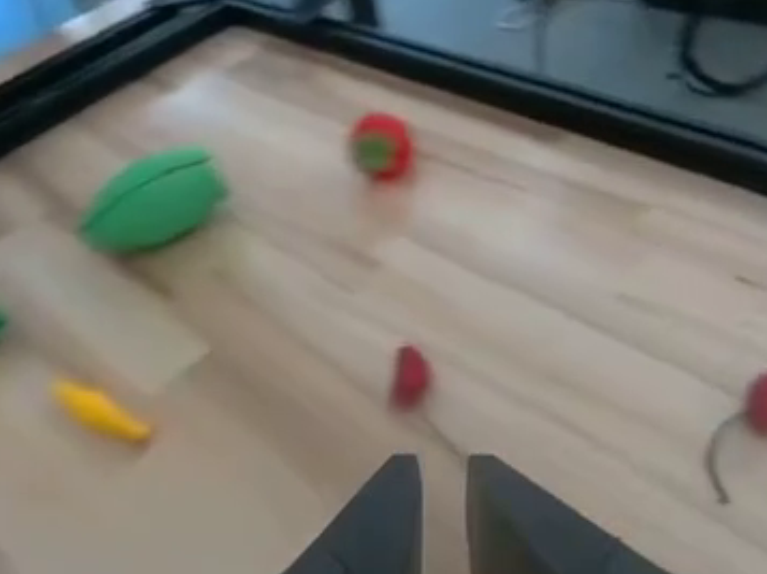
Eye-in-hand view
- Compute the distance from the fingertips to the small red berry at <413, 364>. Measure in centimeters.
- 20.5 cm
